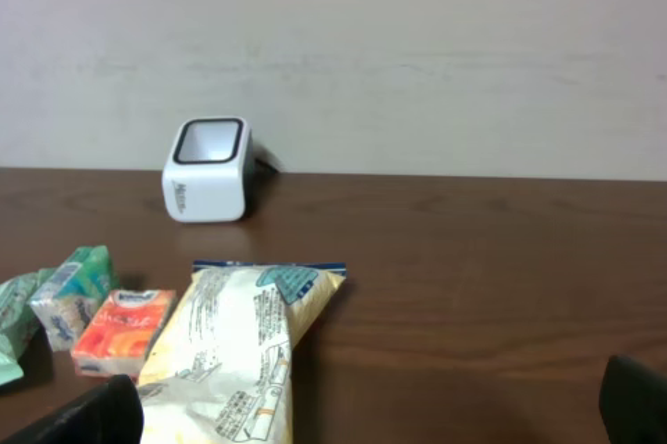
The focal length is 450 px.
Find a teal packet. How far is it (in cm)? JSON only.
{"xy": [68, 299], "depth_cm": 32.3}
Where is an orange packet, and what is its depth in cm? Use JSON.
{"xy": [109, 350], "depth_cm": 30.2}
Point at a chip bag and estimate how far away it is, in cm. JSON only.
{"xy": [214, 378], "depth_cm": 26.4}
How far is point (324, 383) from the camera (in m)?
0.310
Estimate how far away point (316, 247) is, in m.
0.460
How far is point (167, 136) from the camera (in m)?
0.621
